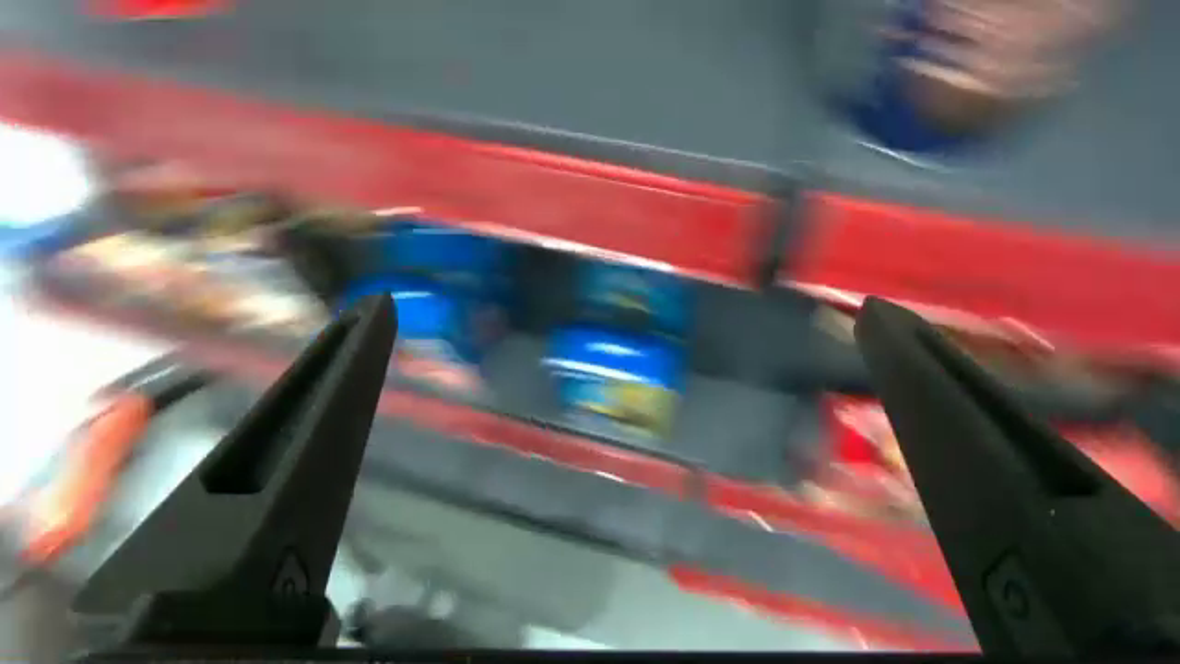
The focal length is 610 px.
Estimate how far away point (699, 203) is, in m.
0.229
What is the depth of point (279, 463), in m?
0.083
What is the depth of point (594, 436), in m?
0.562
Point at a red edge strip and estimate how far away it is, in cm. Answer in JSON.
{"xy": [616, 213], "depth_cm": 24.0}
